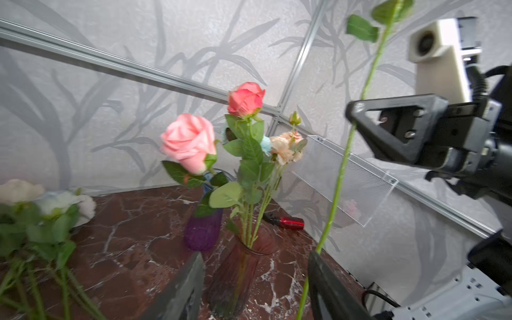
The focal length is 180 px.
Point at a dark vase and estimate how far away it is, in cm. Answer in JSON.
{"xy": [228, 292], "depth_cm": 39.5}
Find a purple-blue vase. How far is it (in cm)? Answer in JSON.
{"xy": [203, 228], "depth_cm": 50.7}
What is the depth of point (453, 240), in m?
0.560
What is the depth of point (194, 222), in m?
0.515
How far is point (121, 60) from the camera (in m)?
0.460
